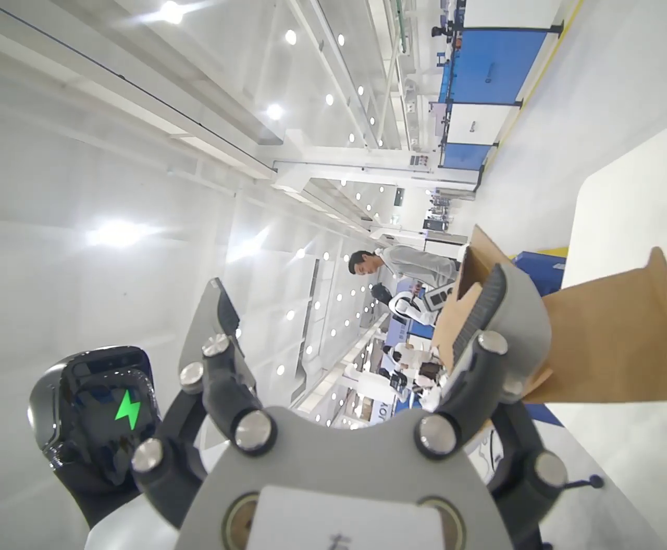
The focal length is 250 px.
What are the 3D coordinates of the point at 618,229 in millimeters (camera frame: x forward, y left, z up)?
(492, -561, 62)

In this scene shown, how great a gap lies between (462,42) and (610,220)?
12.307 ft

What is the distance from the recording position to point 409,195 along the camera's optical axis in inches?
277.09

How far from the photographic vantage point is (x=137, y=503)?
0.882ft

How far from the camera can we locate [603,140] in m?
1.691

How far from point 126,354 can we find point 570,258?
3.366 ft

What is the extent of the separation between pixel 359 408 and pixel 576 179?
6.429 metres

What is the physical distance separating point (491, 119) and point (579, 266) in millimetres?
4711

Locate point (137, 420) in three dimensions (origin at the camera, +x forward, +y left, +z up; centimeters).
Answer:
(37.2, 34.2, -26.4)

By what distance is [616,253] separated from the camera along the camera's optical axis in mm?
484

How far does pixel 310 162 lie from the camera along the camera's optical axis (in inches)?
223.56

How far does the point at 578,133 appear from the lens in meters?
2.060

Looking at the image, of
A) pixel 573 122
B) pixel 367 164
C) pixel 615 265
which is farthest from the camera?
pixel 367 164

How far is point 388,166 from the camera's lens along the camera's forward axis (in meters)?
5.475

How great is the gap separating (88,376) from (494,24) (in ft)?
13.887

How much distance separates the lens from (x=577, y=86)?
2166 mm

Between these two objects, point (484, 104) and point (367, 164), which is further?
point (367, 164)

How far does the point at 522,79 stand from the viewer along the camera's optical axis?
10.848 ft

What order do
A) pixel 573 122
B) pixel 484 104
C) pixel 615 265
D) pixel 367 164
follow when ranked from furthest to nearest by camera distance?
1. pixel 367 164
2. pixel 484 104
3. pixel 573 122
4. pixel 615 265

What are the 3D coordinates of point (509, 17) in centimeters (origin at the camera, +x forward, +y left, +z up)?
(255.8, -178.8, 265.4)

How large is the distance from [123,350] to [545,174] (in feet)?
11.584

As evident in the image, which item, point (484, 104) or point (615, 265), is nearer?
point (615, 265)

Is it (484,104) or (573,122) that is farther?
(484,104)
